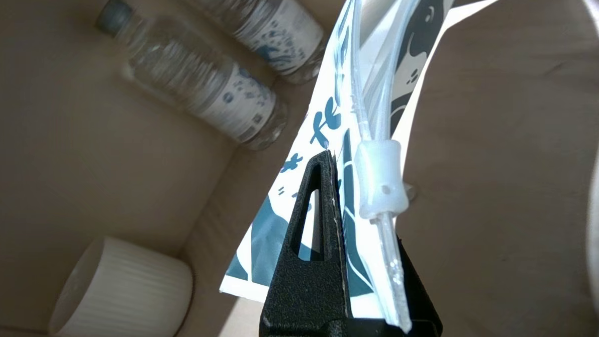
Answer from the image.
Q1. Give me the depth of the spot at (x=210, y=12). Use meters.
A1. Looks like 0.317 m.

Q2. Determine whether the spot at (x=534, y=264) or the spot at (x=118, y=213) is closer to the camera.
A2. The spot at (x=534, y=264) is the nearer one.

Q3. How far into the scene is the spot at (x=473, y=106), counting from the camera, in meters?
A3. About 0.211 m.

